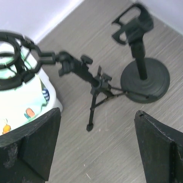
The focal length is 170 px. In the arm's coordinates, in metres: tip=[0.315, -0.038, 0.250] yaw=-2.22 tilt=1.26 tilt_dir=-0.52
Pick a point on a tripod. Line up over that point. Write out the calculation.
Tripod: pixel (93, 82)
Going straight down, the gripper lands at: (137, 138)
Offset right in the picture ≈ -0.053 m
Offset up in the picture ≈ 0.088 m
Picture right, in the arm's axes = (cos(yaw), sin(yaw)) = (cos(-2.22), sin(-2.22)) = (-0.605, -0.797)
Picture up, in the arm's axes = (-sin(yaw), cos(yaw)) = (0.797, -0.605)
Move = offset right × picture right + offset up × picture up = -0.053 × (-0.605, -0.797) + 0.088 × (0.797, -0.605) = (0.102, -0.011) m
Goal = tip + move = (0.315, -0.038) + (0.102, -0.011) = (0.417, -0.049) m
Distance to move = √(0.102² + (-0.011)²) = 0.103 m
Lined up before the move (within 0.02 m)? 0.103 ≥ 0.02, so no
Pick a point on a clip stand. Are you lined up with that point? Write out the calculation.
Clip stand: pixel (142, 72)
Going straight down, the gripper lands at: (137, 138)
Offset right in the picture ≈ 0.028 m
Offset up in the picture ≈ 0.125 m
Picture right, in the arm's axes = (cos(yaw), sin(yaw)) = (cos(-2.22), sin(-2.22)) = (-0.605, -0.797)
Picture up, in the arm's axes = (-sin(yaw), cos(yaw)) = (0.797, -0.605)
Move = offset right × picture right + offset up × picture up = 0.028 × (-0.605, -0.797) + 0.125 × (0.797, -0.605) = (0.083, -0.098) m
Goal = tip + move = (0.315, -0.038) + (0.083, -0.098) = (0.398, -0.136) m
Distance to move = √(0.083² + (-0.098)²) = 0.128 m
Lined up (within 0.02 m)? 0.128 ≥ 0.02, so no
